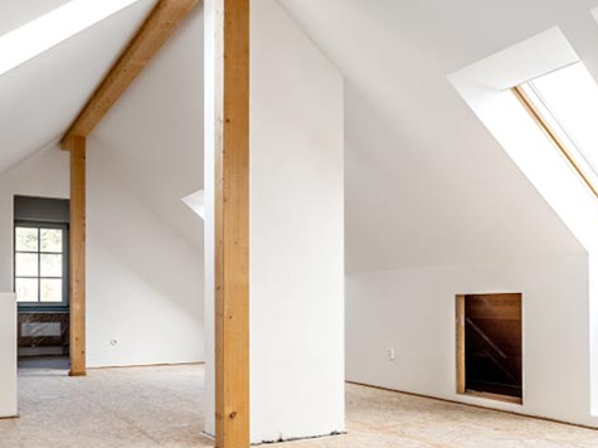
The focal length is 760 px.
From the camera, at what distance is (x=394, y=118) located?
17.3 feet

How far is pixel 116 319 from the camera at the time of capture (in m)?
10.1

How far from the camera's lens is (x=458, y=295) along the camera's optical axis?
6332 millimetres

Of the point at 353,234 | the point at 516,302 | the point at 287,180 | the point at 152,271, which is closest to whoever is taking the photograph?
the point at 287,180

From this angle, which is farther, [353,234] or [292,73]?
[353,234]

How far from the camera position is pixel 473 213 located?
551 centimetres

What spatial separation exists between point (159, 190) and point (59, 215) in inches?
72.1

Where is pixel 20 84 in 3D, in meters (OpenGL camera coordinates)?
(-1.91, 0.96, -5.34)

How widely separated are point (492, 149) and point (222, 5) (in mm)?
1885

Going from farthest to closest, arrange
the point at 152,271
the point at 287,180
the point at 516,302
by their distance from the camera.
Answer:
the point at 152,271 > the point at 516,302 > the point at 287,180

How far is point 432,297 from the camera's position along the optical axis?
21.8 feet

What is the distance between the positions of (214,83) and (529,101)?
6.45ft

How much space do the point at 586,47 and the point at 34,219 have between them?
8471 mm

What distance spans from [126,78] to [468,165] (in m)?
3.51

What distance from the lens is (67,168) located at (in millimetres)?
10300

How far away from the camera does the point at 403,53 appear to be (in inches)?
183

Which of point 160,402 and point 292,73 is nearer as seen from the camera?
point 292,73

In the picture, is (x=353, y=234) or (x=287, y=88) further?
(x=353, y=234)

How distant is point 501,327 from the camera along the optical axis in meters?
6.18

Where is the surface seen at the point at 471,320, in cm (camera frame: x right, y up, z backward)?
(147, -82, -644)

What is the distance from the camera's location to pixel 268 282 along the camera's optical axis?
4.74 m

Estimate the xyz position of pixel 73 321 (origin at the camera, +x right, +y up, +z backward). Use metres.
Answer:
(-2.64, -1.14, -9.18)

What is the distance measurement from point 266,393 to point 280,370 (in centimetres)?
16
